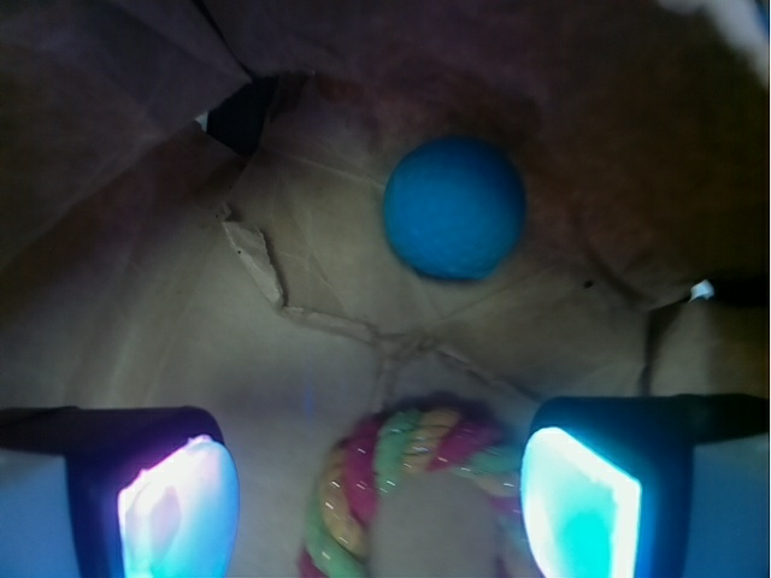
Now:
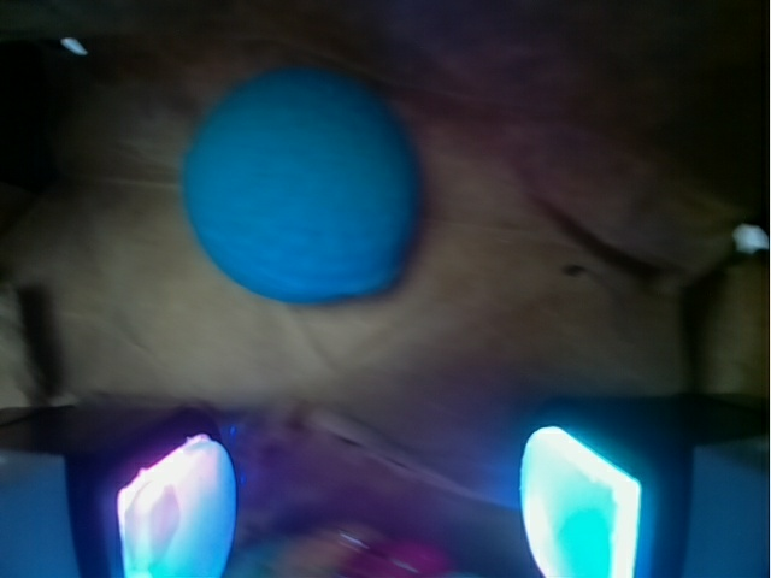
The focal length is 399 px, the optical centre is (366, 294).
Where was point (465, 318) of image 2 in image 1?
[522, 301]
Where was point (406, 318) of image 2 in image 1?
[488, 295]
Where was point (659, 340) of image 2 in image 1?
[630, 336]
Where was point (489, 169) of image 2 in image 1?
[555, 211]
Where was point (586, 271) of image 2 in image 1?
[595, 286]
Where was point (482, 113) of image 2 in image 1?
[563, 180]
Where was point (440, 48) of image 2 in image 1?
[557, 145]
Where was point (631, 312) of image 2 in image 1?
[617, 316]
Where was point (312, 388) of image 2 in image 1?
[428, 327]
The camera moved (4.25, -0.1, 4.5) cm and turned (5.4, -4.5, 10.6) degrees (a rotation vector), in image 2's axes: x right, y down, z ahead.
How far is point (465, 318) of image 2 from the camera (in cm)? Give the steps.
Same point in image 1: (522, 301)
Lens distortion: small
Corrected for the turn = (522, 301) rotated by (-5.4, 4.5, -10.6) degrees = (562, 307)
Shift in x = 562 − 465 = 97 px
Pixels from centre = 562 − 366 = 196 px
Depth = (focal length × move right − pixels from centre × move ahead) ÷ shift = (399 × 4.25 − 196 × 4.5) ÷ 97 = (1695.75 − 882) ÷ 97 = 813.75 ÷ 97 = 8.4 cm
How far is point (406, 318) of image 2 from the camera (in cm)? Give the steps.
Same point in image 1: (488, 295)
Lens distortion: small
Corrected for the turn = (488, 295) rotated by (-5.4, 4.5, -10.6) degrees = (525, 307)
Shift in x = 525 − 406 = 119 px
Pixels from centre = 525 − 366 = 159 px
Depth = (focal length × move right − pixels from centre × move ahead) ÷ shift = (399 × 4.25 − 159 × 4.5) ÷ 119 = (1695.75 − 715.5) ÷ 119 = 980.25 ÷ 119 = 8.2 cm
